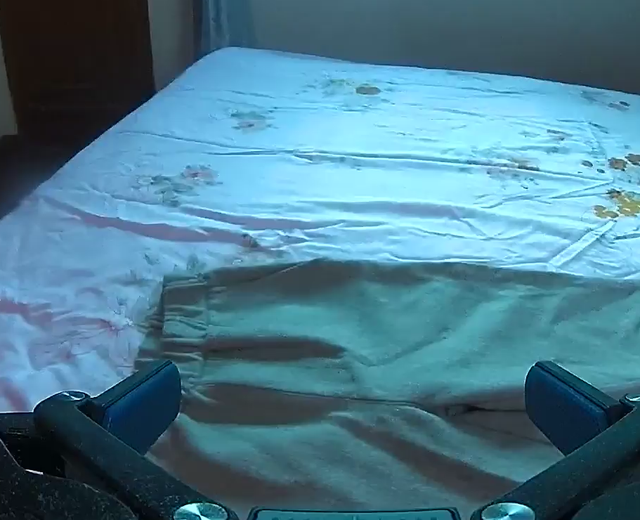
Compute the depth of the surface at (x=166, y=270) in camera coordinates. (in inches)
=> 23.5 in
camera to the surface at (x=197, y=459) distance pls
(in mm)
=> 356 mm
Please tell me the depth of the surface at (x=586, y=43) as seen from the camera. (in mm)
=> 1450 mm
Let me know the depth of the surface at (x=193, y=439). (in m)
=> 0.369 m
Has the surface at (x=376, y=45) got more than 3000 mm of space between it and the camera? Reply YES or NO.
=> NO
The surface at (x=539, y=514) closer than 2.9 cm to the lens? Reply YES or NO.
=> NO
